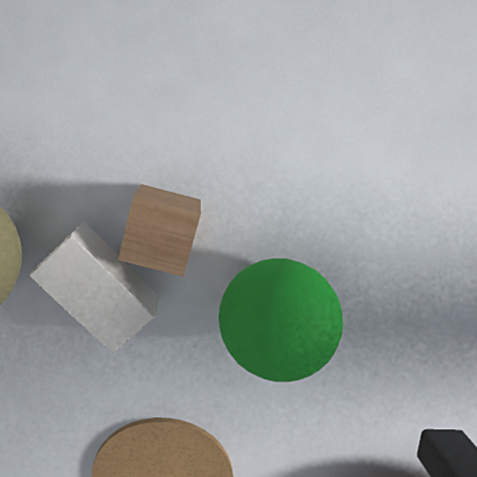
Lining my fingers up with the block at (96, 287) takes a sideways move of 3.9 cm left.
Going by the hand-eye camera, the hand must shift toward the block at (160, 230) up.
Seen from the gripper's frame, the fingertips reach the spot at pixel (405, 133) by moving 10.7 cm right, 5.3 cm up and 14.2 cm forward.
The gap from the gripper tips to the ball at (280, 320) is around 10.2 cm.
